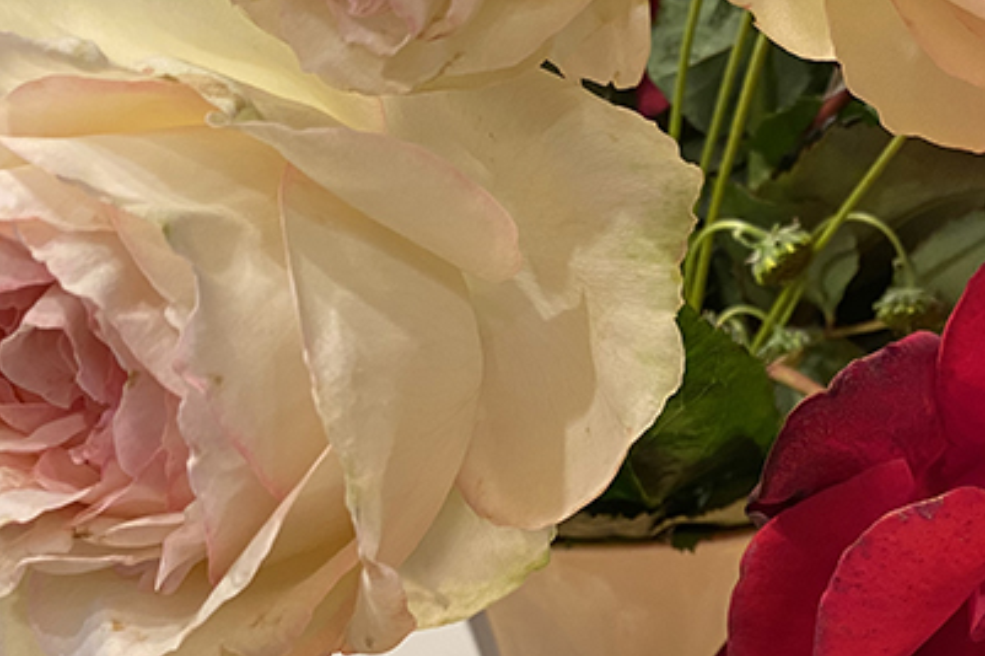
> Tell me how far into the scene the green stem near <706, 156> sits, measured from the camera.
0.409 meters
